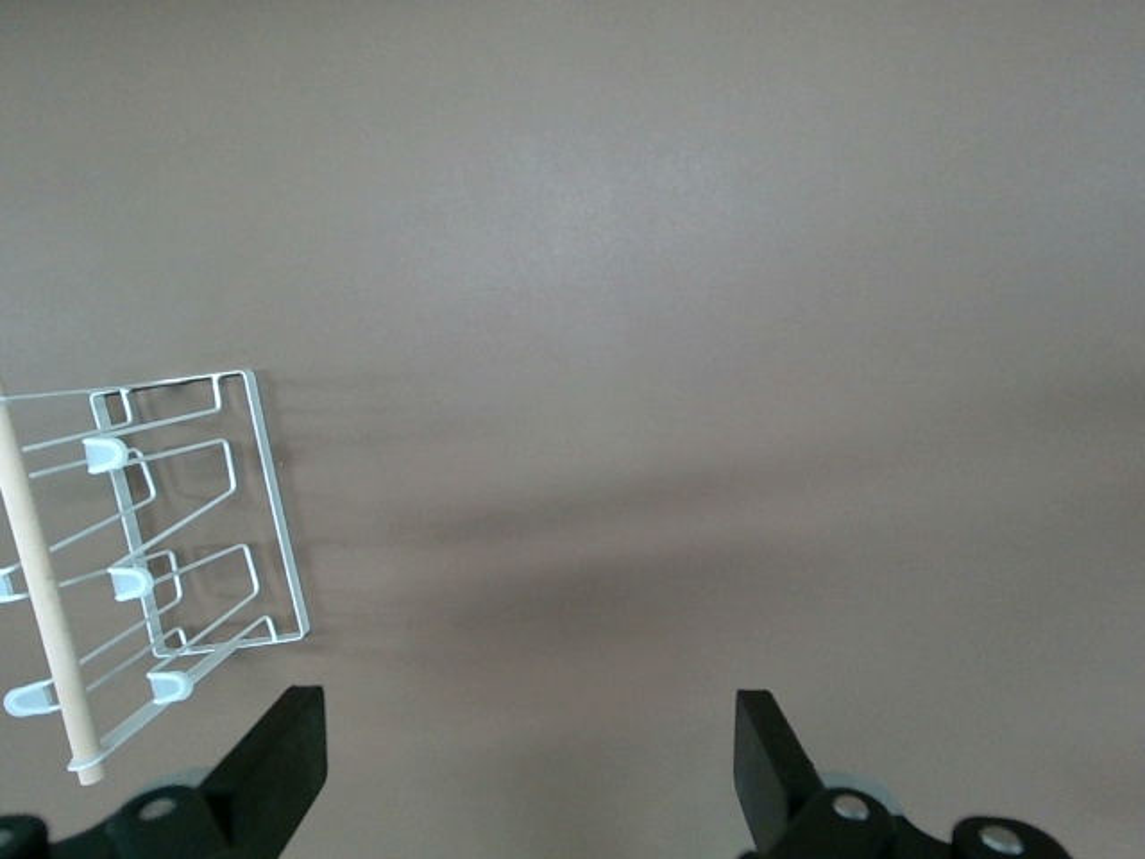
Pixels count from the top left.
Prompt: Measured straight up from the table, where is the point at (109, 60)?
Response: approximately 0.0 centimetres

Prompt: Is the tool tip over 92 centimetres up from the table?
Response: nope

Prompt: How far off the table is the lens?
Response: approximately 54.2 centimetres

